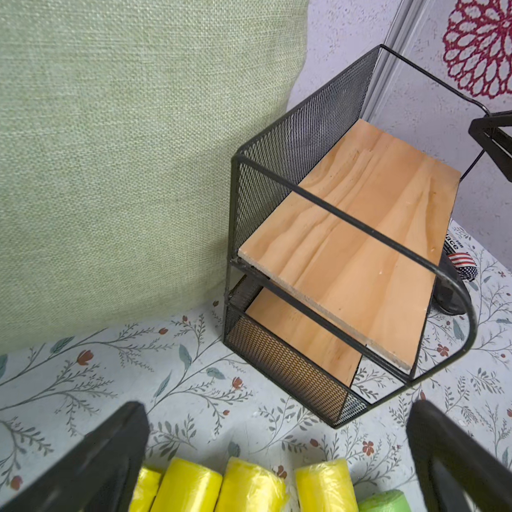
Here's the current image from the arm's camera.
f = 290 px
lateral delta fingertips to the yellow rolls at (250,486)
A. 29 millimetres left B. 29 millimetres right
A.
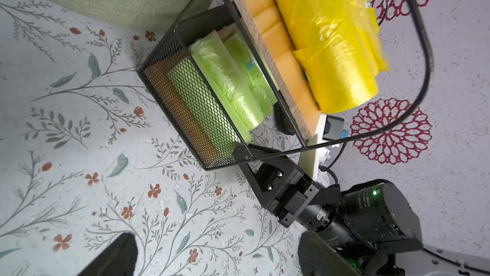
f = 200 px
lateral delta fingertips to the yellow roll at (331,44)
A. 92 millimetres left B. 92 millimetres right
B.
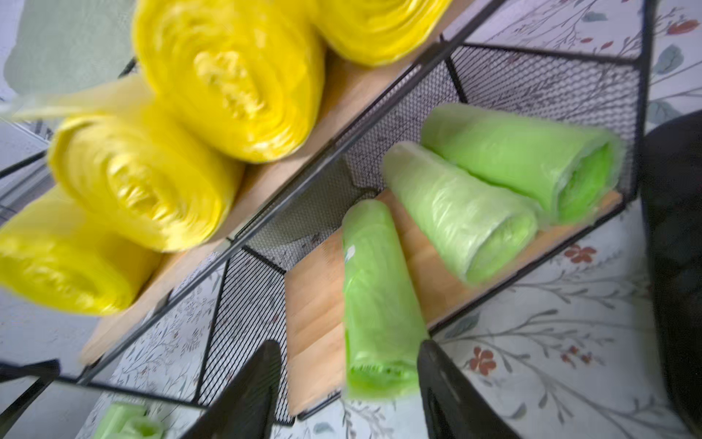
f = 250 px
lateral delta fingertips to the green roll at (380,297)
20 millimetres right
